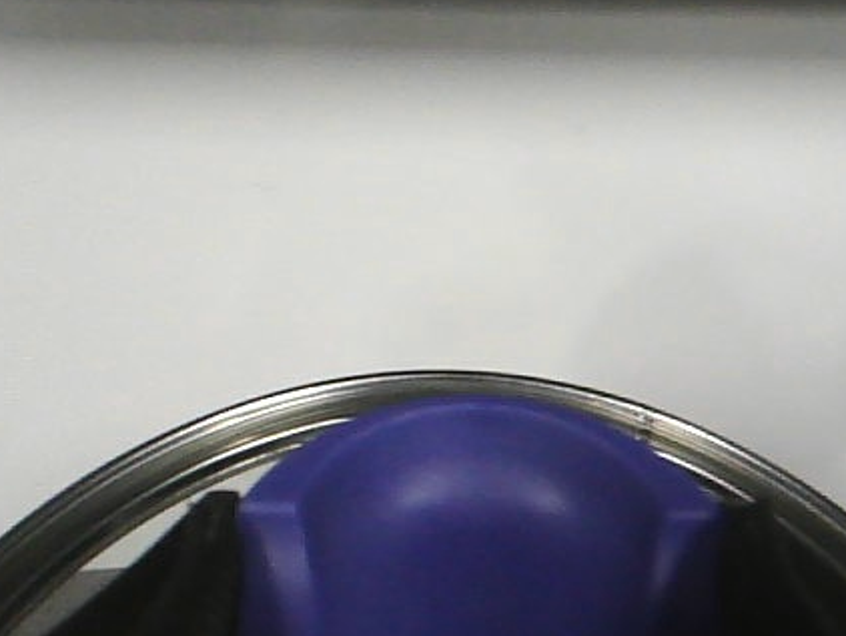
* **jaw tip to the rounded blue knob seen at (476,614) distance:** 0.2 in
